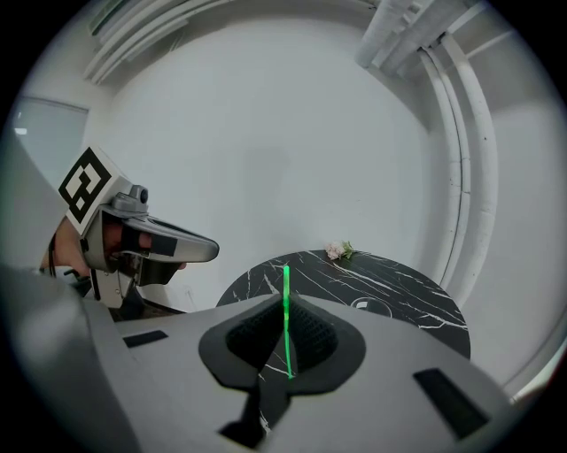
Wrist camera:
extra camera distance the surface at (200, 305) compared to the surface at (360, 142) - 315mm
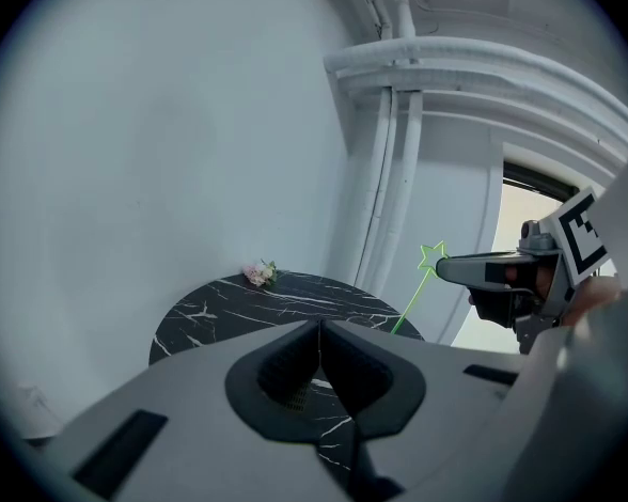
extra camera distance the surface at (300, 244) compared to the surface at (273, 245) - 192mm
